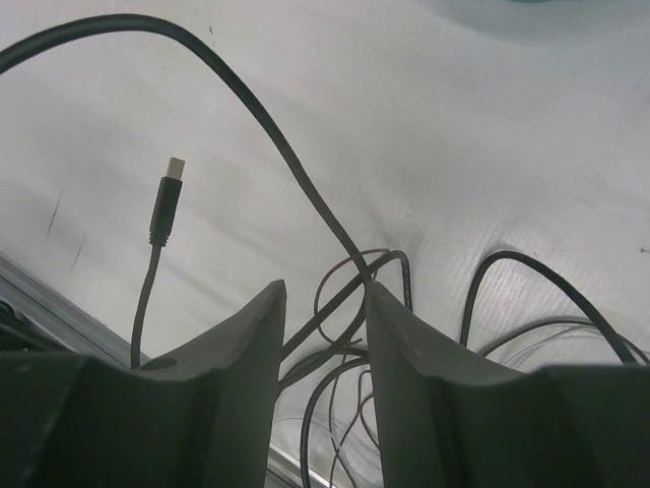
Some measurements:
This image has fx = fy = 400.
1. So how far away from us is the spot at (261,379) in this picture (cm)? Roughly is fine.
Approx. 10cm
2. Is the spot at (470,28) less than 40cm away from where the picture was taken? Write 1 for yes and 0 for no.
1
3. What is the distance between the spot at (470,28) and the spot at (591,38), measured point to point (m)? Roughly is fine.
Approx. 0.08m
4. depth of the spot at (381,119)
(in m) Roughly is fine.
Approx. 0.29m
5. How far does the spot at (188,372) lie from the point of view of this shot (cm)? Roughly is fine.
Approx. 7cm
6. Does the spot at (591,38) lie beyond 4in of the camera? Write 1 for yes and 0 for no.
1
